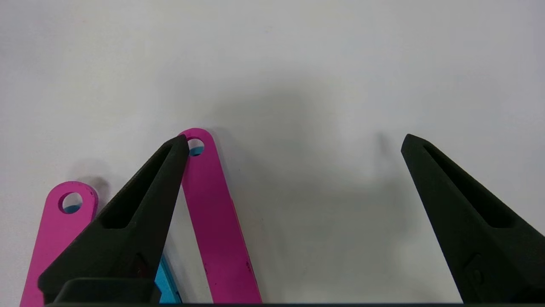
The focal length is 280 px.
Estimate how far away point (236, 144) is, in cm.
14.7
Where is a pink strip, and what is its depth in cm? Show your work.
Location: (213, 213)
Edges: (193, 225), (235, 213)
Span in pixels = sqrt((235 - 193)**2 + (225 - 213)**2) = 44 px
Actual span ~ 2.0 cm
Distance from the camera = focal length * actual span / span in pixels = 280 * 2.0 / 44 = 12.7 cm
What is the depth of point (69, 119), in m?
0.139
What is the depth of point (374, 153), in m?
0.156
